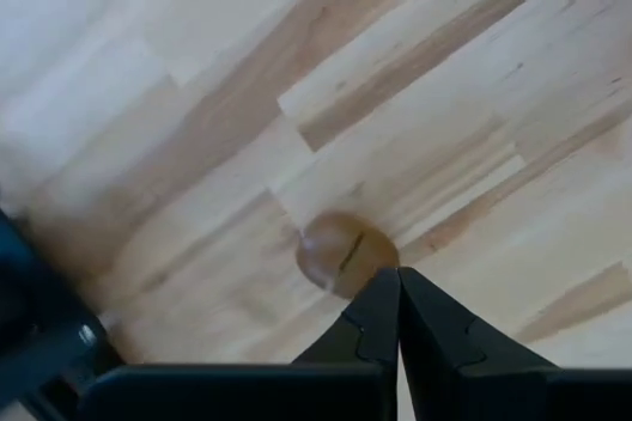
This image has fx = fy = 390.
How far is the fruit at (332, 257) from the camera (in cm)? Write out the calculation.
Actual size ≈ 5.5 cm
Endpoints: (306, 276), (377, 227)
Apparent size = sqrt((377 - 306)^2 + (276 - 227)^2) = 86 px
Depth = focal length * actual size / apparent size = 390 * 5.5 / 86 = 24.9 cm
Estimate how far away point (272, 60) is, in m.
0.252
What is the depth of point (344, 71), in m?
0.252
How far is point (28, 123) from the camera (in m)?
0.264
